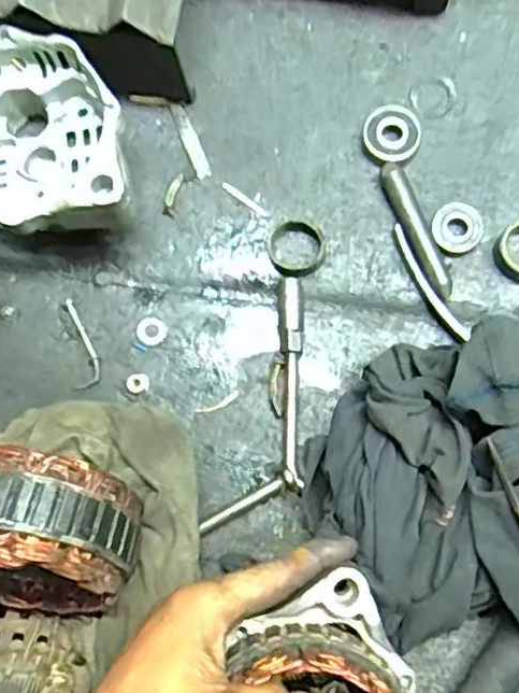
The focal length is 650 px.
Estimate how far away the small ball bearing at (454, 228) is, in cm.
45.2
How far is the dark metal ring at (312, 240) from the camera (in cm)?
44.7
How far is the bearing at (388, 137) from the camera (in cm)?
46.5
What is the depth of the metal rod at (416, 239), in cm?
45.4
